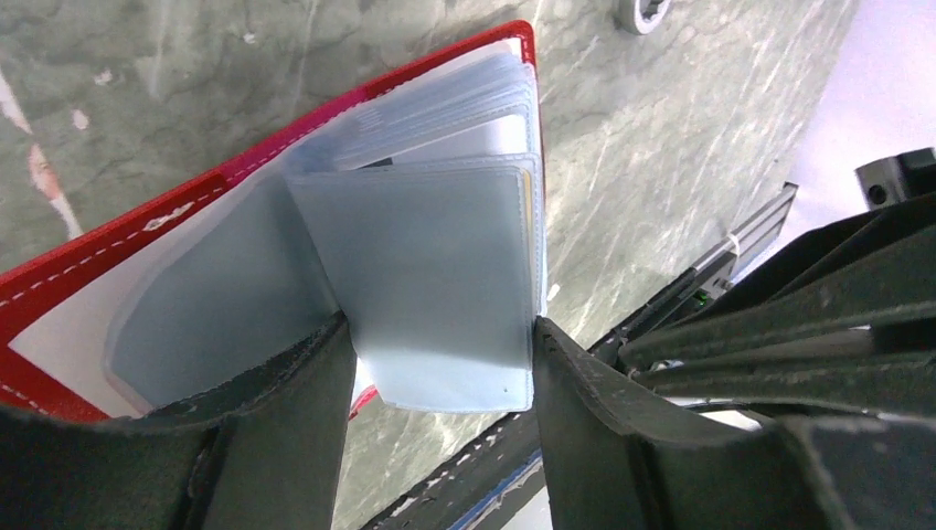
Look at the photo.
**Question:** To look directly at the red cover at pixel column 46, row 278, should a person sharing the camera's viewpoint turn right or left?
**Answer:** left

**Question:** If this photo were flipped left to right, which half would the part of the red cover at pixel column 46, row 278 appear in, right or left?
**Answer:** right

